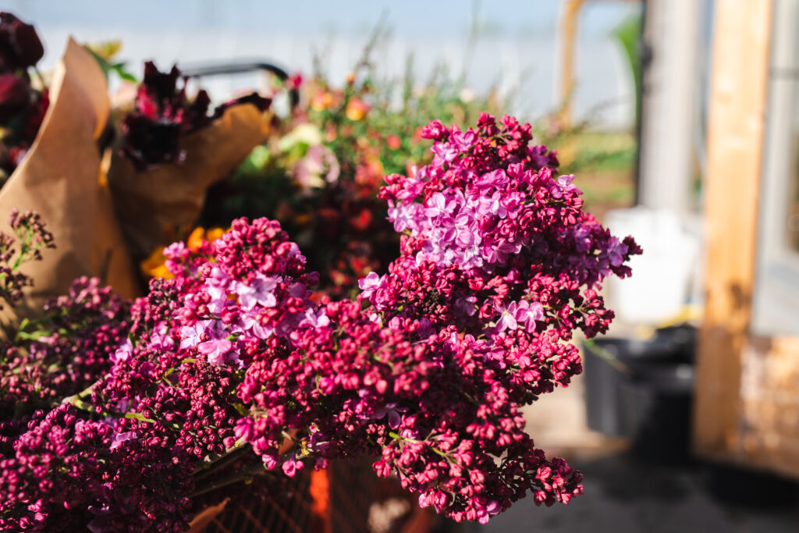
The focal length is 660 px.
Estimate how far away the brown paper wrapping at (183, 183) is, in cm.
106.7
